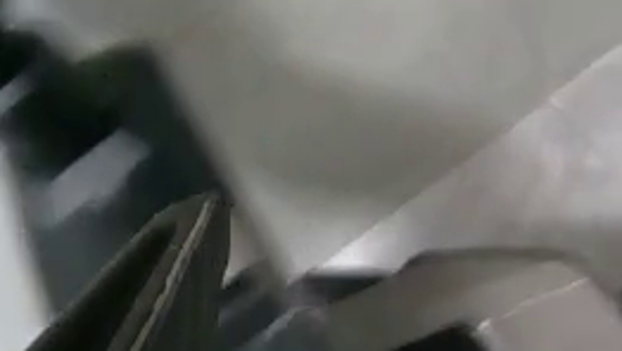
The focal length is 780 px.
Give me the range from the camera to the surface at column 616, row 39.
94.5 cm
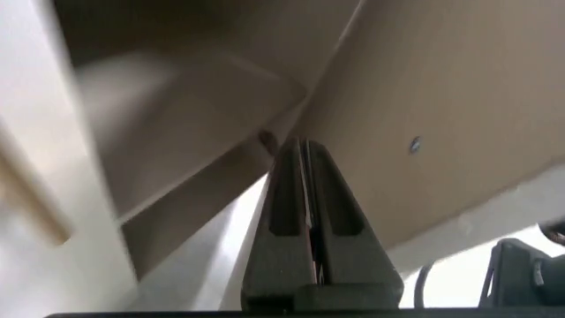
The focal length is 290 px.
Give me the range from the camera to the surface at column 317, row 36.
49.6 cm
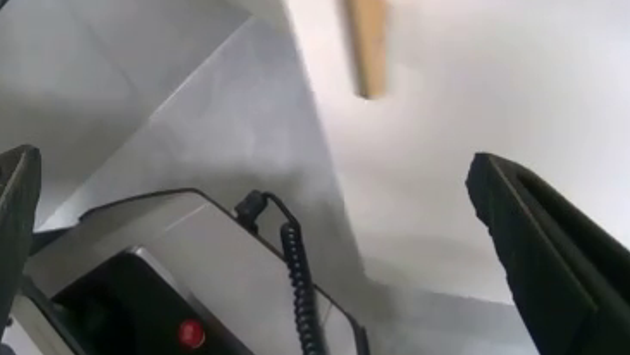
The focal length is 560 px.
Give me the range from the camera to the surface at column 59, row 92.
81.5 cm
